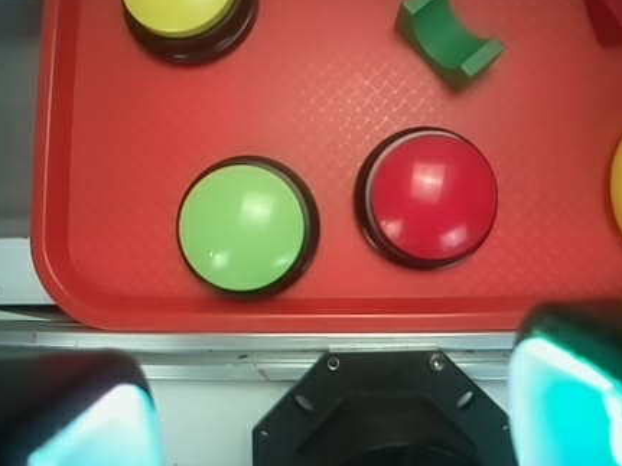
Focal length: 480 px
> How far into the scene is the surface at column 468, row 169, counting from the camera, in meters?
About 0.267 meters.
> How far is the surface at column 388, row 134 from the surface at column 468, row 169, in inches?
I get 2.2 inches.
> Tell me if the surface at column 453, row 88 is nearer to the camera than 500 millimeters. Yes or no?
yes
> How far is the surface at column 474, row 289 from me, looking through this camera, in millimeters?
It's 291 millimeters away.
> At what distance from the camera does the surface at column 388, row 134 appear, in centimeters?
29.5 centimeters.
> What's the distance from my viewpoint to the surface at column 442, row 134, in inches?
Roughly 10.8 inches from the viewpoint.
